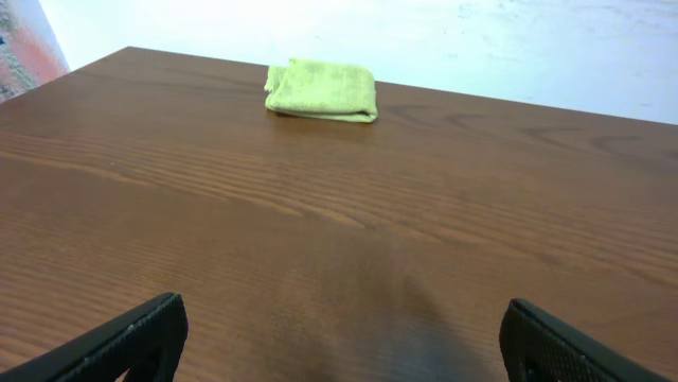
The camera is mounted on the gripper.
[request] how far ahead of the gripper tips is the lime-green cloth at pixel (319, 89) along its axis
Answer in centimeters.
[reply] About 41.5 cm.
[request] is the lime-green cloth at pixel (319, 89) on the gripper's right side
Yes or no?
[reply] No.
